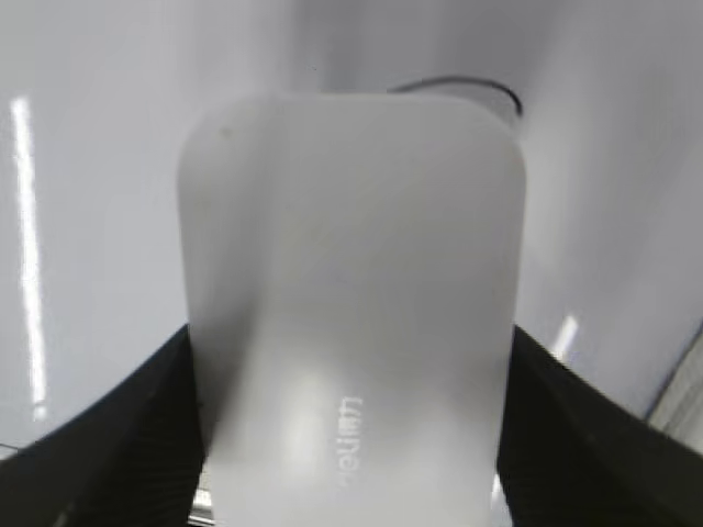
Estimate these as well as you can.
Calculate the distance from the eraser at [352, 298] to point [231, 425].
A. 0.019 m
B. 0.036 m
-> B
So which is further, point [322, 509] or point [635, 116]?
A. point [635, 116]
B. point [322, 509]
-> A
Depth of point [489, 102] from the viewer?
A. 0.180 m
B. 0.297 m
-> A
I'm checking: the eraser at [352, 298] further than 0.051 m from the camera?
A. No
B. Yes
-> B
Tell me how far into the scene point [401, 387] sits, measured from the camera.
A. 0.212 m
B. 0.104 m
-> B
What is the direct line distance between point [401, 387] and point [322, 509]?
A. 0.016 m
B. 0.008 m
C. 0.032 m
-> C
